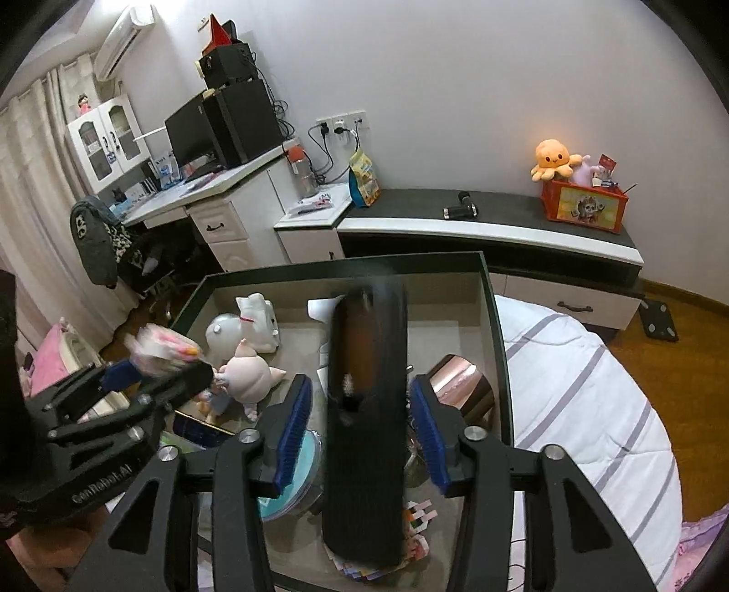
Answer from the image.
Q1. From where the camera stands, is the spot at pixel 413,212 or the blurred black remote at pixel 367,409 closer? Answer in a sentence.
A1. Of the two, the spot at pixel 413,212 and the blurred black remote at pixel 367,409, the one nearest the camera is the blurred black remote at pixel 367,409.

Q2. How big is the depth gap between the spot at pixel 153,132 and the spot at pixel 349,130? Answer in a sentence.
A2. In this image, the spot at pixel 153,132 is behind the spot at pixel 349,130 by roughly 0.254m.

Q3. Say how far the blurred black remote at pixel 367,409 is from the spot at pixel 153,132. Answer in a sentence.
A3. The distance of the blurred black remote at pixel 367,409 from the spot at pixel 153,132 is about 2.316m.

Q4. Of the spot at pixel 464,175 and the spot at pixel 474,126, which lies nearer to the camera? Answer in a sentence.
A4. Of the spot at pixel 474,126 and the spot at pixel 464,175, the one nearer the lens is the spot at pixel 474,126.

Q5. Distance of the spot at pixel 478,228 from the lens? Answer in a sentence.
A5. The range from the camera to the spot at pixel 478,228 is 0.836m.

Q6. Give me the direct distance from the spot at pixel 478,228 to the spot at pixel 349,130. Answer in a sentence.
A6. The distance from the spot at pixel 478,228 to the spot at pixel 349,130 is 0.703m.

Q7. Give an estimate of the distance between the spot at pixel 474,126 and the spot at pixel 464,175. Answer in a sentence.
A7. The vector from the spot at pixel 474,126 to the spot at pixel 464,175 has a length of 0.226m.

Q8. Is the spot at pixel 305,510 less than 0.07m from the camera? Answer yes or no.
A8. no

